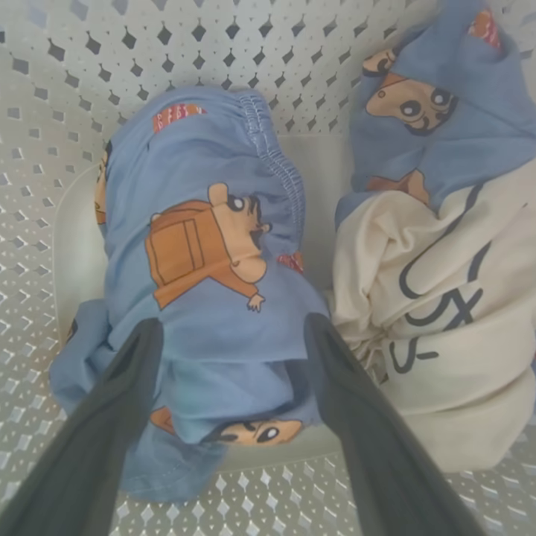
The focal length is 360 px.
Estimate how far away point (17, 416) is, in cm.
14.2
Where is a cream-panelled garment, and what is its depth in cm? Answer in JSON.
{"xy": [448, 284], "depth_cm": 14.1}
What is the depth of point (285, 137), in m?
0.200
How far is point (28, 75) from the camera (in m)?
0.122
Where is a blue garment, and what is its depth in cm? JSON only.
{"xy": [200, 207], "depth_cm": 13.7}
